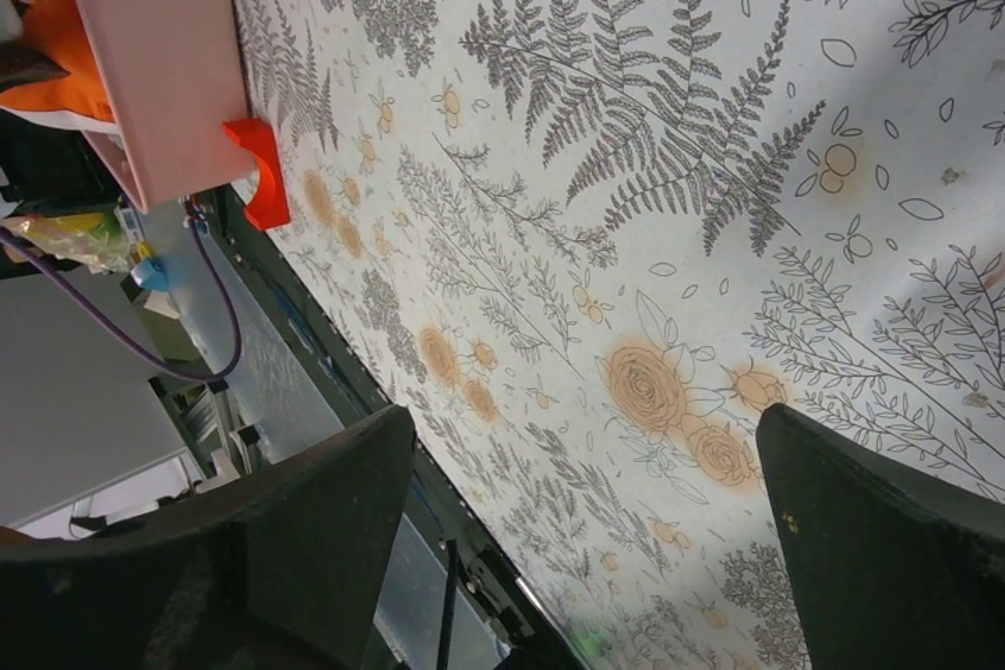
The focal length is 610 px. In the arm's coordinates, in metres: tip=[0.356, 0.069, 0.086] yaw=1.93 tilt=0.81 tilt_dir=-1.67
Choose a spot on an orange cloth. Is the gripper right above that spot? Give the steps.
Orange cloth: pixel (55, 34)
Where the gripper would land: (757, 301)
Error right in the image ≈ -0.408 m
Error up in the image ≈ 0.068 m
Image right, in the arm's axes = (cos(yaw), sin(yaw)) = (cos(1.93), sin(1.93)) = (-0.352, 0.936)
Image up, in the arm's axes = (-sin(yaw), cos(yaw)) = (-0.936, -0.352)
Move = error right · image right + error up · image up = -0.408 · (-0.352, 0.936) + 0.068 · (-0.936, -0.352) = (0.080, -0.406) m
Goal = tip + move = (0.356, 0.069) + (0.080, -0.406) = (0.436, -0.337) m
Distance to move = √(0.080² + (-0.406)²) = 0.414 m
Lined up (within 0.02 m)? 0.414 ≥ 0.02, so no
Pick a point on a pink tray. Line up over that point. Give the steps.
Pink tray: pixel (162, 41)
Where the gripper would land: (757, 301)
Error right in the image ≈ -0.395 m
Error up in the image ≈ 0.062 m
Image right, in the arm's axes = (cos(yaw), sin(yaw)) = (cos(1.93), sin(1.93)) = (-0.352, 0.936)
Image up, in the arm's axes = (-sin(yaw), cos(yaw)) = (-0.936, -0.352)
Move = error right · image right + error up · image up = -0.395 · (-0.352, 0.936) + 0.062 · (-0.936, -0.352) = (0.081, -0.392) m
Goal = tip + move = (0.356, 0.069) + (0.081, -0.392) = (0.437, -0.323) m
Distance to move = √(0.081² + (-0.392)²) = 0.400 m
Lined up already (within 0.02 m)? 0.400 ≥ 0.02, so no
